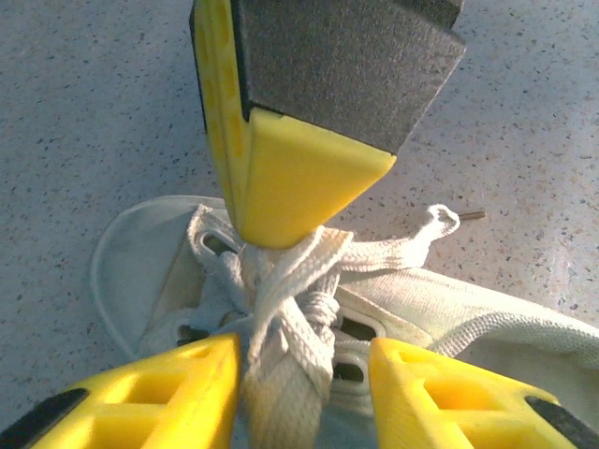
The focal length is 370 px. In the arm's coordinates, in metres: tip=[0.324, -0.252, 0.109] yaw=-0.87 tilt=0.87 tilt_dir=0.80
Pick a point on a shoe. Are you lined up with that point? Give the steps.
Shoe: pixel (306, 306)
Going straight down, the gripper lands at: (304, 357)
Offset right in the image ~ 0.000 m
Offset up in the image ~ 0.014 m
Image right, in the arm's axes = (cos(yaw), sin(yaw)) = (cos(-0.87), sin(-0.87)) = (0.645, -0.764)
Image up, in the arm's axes = (-sin(yaw), cos(yaw)) = (0.764, 0.645)
Move = offset right * image right + offset up * image up = 0.000 * (0.645, -0.764) + 0.014 * (0.764, 0.645) = (0.011, 0.009) m
New position = tip + move = (0.324, -0.252) + (0.011, 0.009) = (0.335, -0.243) m
Distance to move = sqrt(0.011**2 + 0.009**2) = 0.014 m
Lined up (within 0.02 m)? 0.014 < 0.02, so yes
